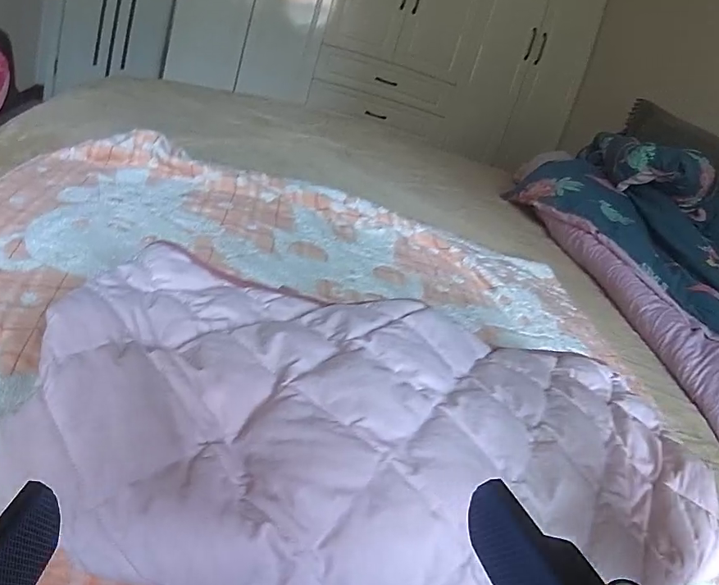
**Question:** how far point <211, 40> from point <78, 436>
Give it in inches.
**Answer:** 108.4 inches

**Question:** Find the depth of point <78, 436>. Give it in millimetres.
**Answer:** 181 millimetres

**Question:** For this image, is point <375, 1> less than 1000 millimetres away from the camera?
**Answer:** No

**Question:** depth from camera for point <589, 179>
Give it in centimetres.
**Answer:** 143.6 centimetres

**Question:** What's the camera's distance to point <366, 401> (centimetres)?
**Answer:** 28.9 centimetres

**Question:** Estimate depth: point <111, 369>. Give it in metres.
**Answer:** 0.216 metres

